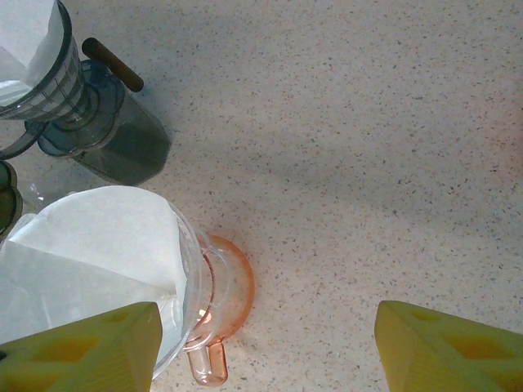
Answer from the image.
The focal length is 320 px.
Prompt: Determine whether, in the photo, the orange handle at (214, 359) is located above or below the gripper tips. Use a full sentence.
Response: The orange handle at (214, 359) appears below the gripper tips in the photo.

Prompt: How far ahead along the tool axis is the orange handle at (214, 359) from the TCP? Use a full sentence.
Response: Along where the gripper points, the separation between its tips and the orange handle at (214, 359) is 4.5 in.

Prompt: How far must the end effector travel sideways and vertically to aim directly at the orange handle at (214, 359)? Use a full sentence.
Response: The sideways and vertical offset from the gripper's axis to the orange handle at (214, 359) is 1.7 in left and 6.7 in down.

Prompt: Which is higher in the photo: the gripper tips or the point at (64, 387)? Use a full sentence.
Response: The gripper tips are higher in the photo.

